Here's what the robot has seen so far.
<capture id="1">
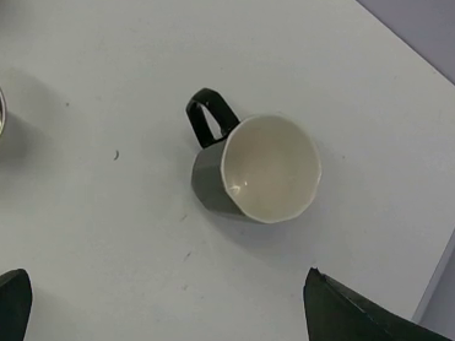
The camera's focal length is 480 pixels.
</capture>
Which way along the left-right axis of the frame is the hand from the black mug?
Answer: Left
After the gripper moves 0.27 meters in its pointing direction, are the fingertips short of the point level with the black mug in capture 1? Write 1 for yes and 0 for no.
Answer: 0
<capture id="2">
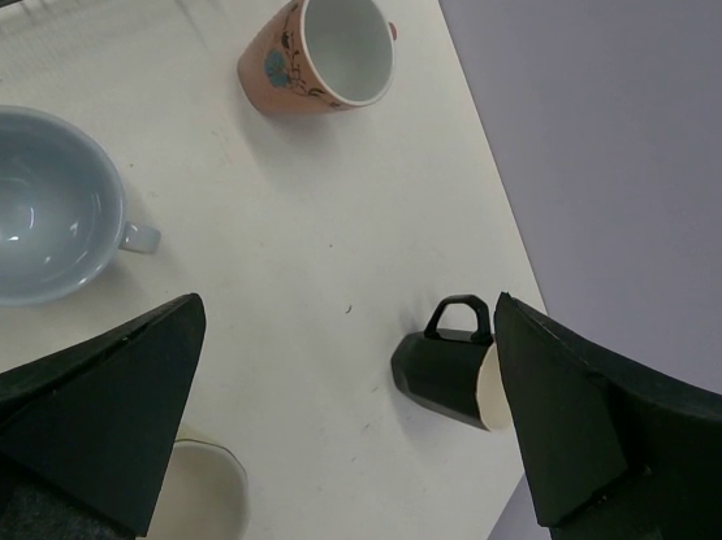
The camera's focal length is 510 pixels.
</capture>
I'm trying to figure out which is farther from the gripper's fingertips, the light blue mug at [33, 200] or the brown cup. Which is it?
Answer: The brown cup
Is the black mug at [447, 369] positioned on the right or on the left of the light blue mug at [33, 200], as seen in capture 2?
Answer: Right
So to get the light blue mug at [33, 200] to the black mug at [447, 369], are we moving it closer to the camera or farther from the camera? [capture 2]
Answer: Farther
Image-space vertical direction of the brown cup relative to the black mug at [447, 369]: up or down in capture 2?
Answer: Up
